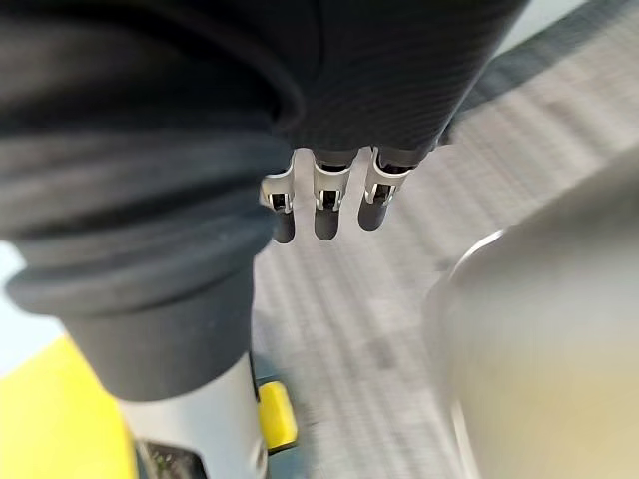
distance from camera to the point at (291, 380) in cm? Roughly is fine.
69 centimetres.
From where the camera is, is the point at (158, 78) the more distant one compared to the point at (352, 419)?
No.
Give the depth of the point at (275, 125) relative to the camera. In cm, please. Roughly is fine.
6 centimetres.
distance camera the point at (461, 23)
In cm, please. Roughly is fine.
5 centimetres.
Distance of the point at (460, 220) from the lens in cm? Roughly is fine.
60 centimetres.
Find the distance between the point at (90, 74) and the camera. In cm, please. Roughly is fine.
4 centimetres.
